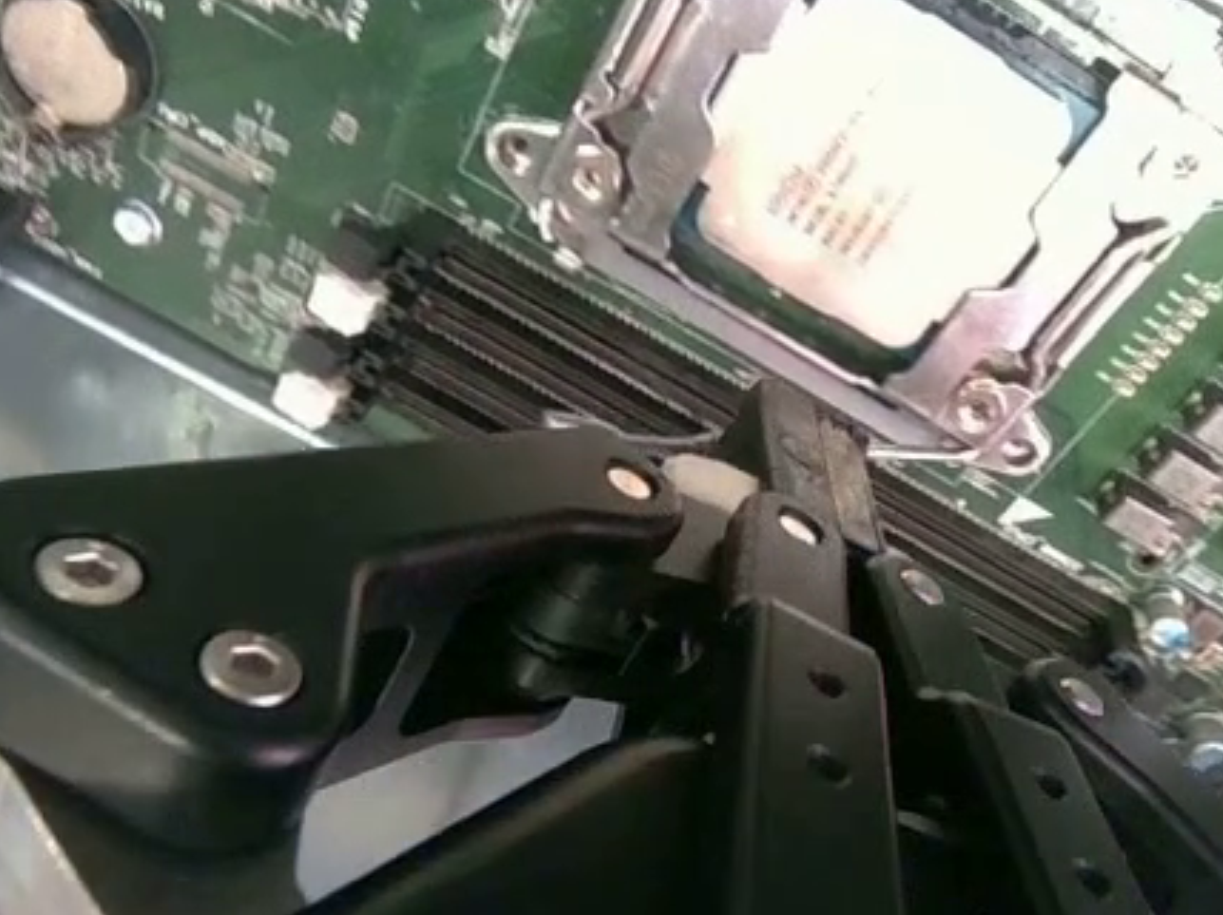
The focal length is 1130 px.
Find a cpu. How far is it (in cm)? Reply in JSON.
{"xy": [902, 155], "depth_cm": 15.8}
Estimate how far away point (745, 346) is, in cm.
18.7
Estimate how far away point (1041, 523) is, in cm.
19.9
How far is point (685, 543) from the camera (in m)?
0.122
